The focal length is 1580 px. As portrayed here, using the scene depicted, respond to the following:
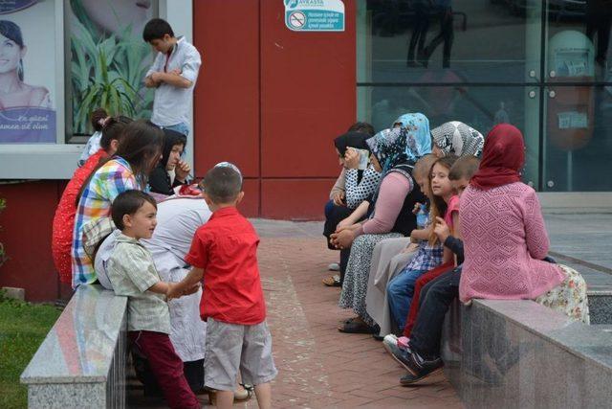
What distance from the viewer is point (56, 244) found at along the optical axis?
29.9 feet

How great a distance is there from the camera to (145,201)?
7831mm

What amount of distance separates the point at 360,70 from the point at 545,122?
2.41 meters

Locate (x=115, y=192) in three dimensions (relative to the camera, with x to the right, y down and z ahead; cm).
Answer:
(-102, -7, 844)

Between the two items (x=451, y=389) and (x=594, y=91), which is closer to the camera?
(x=451, y=389)

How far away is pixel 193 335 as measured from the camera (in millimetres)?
8623

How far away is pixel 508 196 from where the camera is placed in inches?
310

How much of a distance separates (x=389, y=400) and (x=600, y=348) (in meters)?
2.95

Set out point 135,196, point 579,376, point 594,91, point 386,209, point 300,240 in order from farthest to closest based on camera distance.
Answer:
point 594,91
point 300,240
point 386,209
point 135,196
point 579,376

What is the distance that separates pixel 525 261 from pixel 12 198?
7522 millimetres

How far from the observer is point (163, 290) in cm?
764

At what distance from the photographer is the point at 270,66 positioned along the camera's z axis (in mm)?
17522

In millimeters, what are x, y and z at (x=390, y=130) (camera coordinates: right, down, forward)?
(603, -524, 11229)

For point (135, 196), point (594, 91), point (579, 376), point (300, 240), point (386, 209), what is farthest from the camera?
point (594, 91)

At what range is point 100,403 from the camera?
552 centimetres

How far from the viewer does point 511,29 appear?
18626 millimetres

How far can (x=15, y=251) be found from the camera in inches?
565

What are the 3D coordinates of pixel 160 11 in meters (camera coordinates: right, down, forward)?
(-1.58, -2.09, 17.04)

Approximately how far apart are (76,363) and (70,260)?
132 inches

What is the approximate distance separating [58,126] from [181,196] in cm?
801

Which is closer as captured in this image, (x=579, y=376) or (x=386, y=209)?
(x=579, y=376)

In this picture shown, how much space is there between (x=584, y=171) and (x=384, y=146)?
844cm

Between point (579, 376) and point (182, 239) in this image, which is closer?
point (579, 376)
